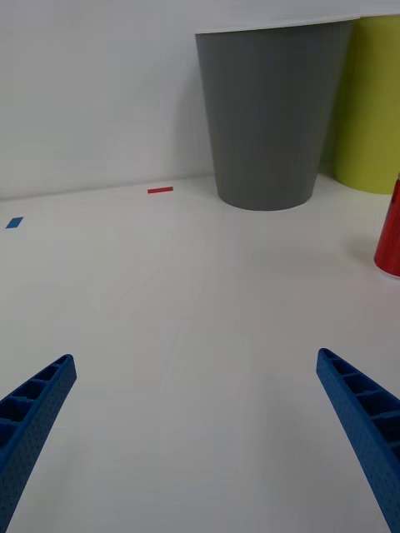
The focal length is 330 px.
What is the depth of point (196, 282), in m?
0.364
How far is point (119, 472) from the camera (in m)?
0.209
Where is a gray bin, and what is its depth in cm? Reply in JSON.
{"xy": [268, 112], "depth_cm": 40.0}
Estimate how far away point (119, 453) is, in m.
0.219
